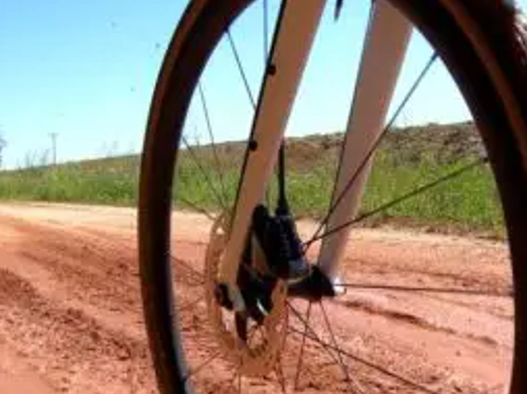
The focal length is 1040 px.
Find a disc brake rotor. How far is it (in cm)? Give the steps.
Pixel: (245, 328)
Edges: (216, 220), (264, 374)
Size in the image = sqrt((264 - 216)**2 + (374 - 220)**2) = 161 px
Real size ~ 13.7 cm
Depth = focal length * real size / size in the image = 1040 * 13.7 / 161 = 88.5 cm
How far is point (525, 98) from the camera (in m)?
0.580
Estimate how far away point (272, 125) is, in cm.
82.9
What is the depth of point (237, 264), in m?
0.877
